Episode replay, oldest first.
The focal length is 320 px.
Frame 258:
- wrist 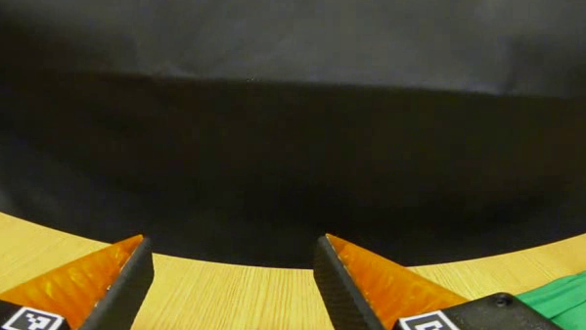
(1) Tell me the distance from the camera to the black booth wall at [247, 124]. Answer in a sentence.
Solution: The black booth wall at [247, 124] appears at a camera distance of 238 millimetres.
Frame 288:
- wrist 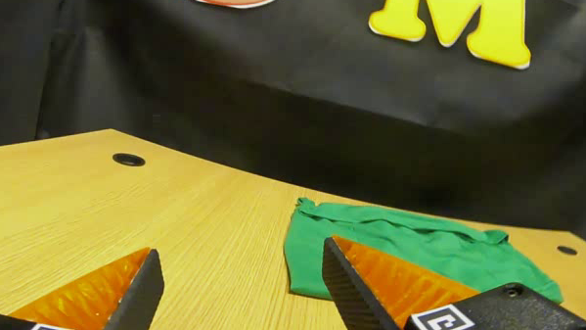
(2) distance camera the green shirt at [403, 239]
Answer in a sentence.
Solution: The picture puts the green shirt at [403, 239] at a depth of 374 millimetres.
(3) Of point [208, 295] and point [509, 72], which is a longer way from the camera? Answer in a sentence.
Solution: Of point [208, 295] and point [509, 72], the one with the larger depth is point [509, 72].
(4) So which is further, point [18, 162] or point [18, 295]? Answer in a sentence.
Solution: Depth comparison of point [18, 162] and point [18, 295]: the farther is point [18, 162].
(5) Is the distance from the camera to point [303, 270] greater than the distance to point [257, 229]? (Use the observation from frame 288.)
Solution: no
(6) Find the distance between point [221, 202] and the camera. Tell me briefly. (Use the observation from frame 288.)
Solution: The camera sees point [221, 202] at a depth of 376 millimetres.
